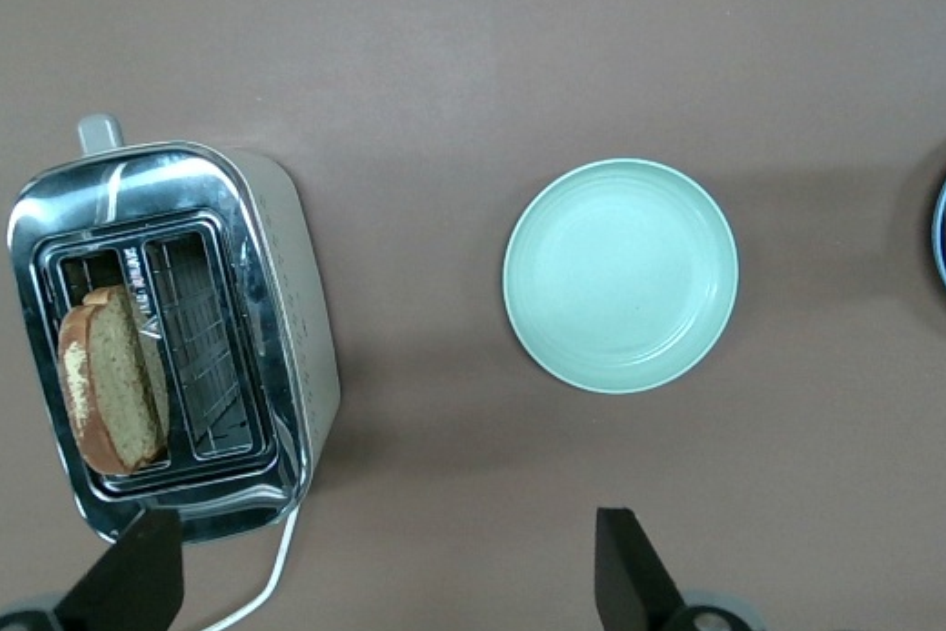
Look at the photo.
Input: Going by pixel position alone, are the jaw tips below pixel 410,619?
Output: No.
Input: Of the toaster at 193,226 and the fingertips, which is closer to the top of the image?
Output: The toaster at 193,226.
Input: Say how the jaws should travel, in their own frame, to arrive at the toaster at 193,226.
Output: 13.2 centimetres left, then 5.8 centimetres up, then 25.7 centimetres forward.
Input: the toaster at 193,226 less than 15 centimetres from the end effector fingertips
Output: No.
